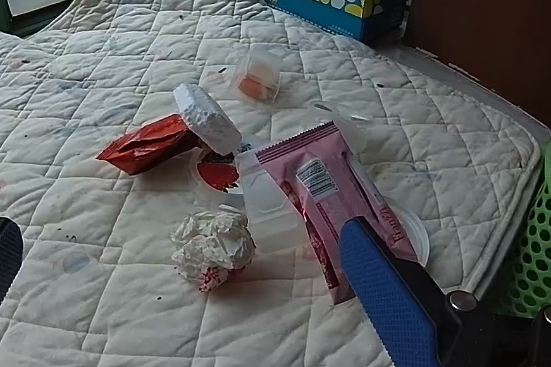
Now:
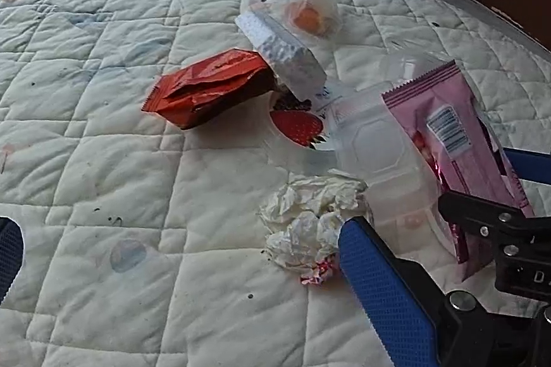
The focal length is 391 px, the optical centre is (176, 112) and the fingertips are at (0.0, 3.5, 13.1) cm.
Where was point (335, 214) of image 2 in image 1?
[214, 237]
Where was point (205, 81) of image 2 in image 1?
[146, 138]
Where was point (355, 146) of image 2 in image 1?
[252, 191]
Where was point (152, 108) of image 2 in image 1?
[104, 157]
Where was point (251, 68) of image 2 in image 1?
[181, 129]
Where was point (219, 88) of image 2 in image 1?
[156, 144]
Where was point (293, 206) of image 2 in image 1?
[192, 231]
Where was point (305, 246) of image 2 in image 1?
[196, 260]
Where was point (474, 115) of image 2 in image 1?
[345, 166]
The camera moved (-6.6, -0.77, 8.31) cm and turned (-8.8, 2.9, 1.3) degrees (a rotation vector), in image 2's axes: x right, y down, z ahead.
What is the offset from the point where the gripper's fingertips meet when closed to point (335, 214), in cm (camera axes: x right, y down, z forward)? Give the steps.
Same point in image 1: (214, 237)
Lens distortion: too large to triangulate
Estimated depth ≈ 17.8 cm
Right of the camera ≈ 7.9 cm
Down from the camera ≈ 5.1 cm
Offset = (right, down, depth) - fingertips = (7.9, 5.1, 17.8) - (0.0, 3.5, 13.1) = (7.9, 1.6, 4.7) cm
Between the fingers? no
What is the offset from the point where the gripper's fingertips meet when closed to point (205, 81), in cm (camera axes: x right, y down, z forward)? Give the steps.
Same point in image 1: (146, 138)
Lens distortion: small
Corrected for the turn = (146, 138) rotated by (8.8, -2.9, -1.3) degrees = (126, 79)
Disparity in x = 126 - 205 = -79 px
Pixels from centre = 126 - 176 = -50 px
Depth = (focal length * move right - pixels from centre * move ahead) / disparity = (391 * (-6.6) - (-50) * 8.31) / (-79) = (-2580.6 - (-415.5)) / (-79) = -2165.1 / (-79) = 27.4 cm
Right of the camera = (x - centre x) * depth / focal length = (205 - 176) * 27.4 / 391 = 2.0 cm
Down from the camera = (y - centre y) * depth / focal length = (81 - 112) * 27.4 / 391 = -2.2 cm
Offset = (right, down, depth) - fingertips = (2.0, -2.2, 27.4) - (0.0, 3.5, 13.1) = (2.0, -5.7, 14.3) cm
Between the fingers? no
